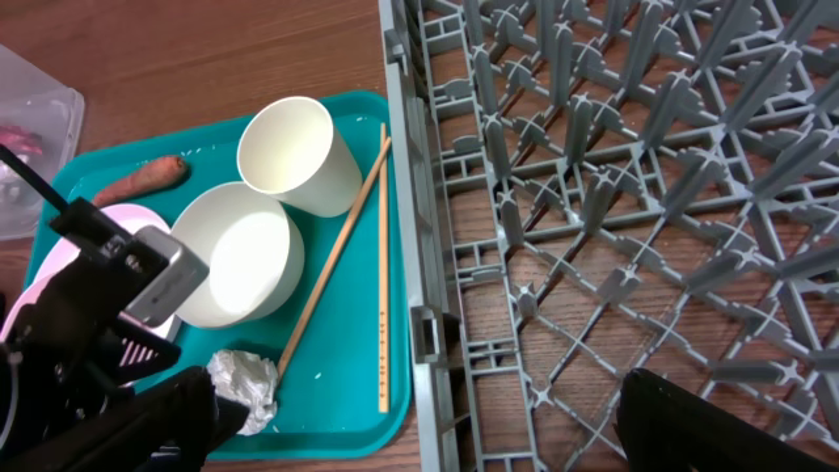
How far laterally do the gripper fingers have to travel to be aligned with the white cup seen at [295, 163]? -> left by 9.9cm
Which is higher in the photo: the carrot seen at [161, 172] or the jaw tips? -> the carrot seen at [161, 172]
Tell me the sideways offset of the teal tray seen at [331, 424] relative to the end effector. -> left by 6.5cm
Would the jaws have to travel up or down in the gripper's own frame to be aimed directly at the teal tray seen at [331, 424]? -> down
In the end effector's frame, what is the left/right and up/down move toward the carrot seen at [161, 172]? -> left by 25.0cm, then down by 4.5cm
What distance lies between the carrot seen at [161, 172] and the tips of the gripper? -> 41.4cm
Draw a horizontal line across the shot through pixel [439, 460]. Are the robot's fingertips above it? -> yes
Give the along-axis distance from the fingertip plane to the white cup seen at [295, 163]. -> 26.4cm
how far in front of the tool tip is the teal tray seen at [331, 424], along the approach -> 15.9cm
